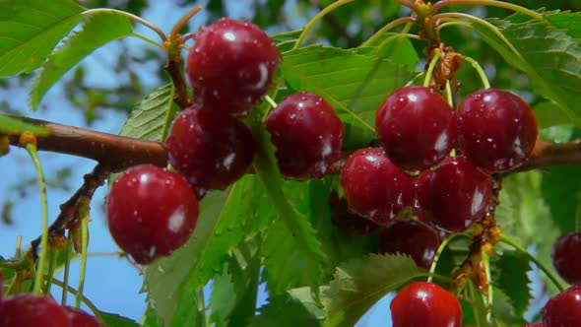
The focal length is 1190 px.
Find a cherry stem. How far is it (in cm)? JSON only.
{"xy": [44, 220], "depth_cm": 27.3}
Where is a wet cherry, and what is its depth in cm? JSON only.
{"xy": [151, 212], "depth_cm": 26.3}
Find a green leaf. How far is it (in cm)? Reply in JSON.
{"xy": [346, 84], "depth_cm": 34.3}
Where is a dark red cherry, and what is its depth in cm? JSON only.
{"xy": [231, 66], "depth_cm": 27.1}
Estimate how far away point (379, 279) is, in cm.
34.3
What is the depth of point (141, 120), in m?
0.349
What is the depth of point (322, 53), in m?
0.337
